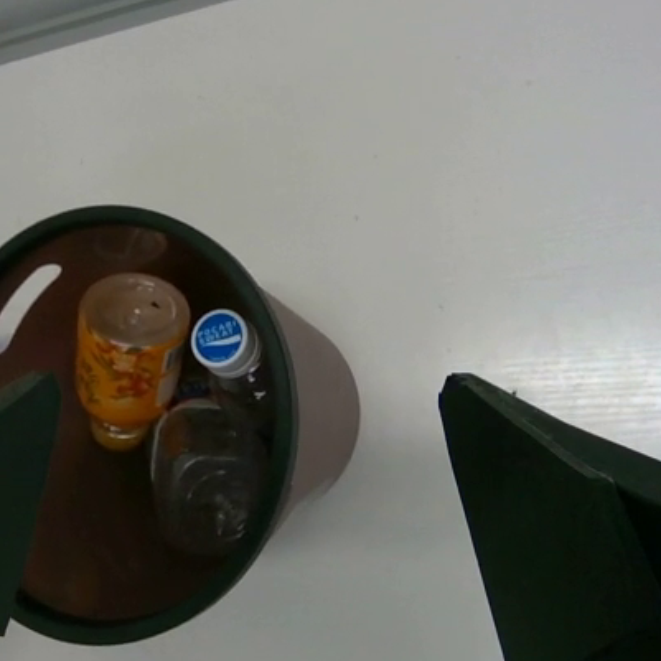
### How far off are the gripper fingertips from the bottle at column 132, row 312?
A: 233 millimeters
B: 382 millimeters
A: 233 millimeters

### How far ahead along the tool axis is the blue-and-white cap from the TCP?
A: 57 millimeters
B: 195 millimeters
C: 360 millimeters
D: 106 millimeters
D: 106 millimeters

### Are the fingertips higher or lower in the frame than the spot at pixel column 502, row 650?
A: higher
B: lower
A: higher

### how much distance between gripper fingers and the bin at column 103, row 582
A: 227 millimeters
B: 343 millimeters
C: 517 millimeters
A: 227 millimeters

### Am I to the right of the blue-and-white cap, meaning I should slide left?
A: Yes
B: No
A: Yes

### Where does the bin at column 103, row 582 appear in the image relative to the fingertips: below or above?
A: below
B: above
A: below

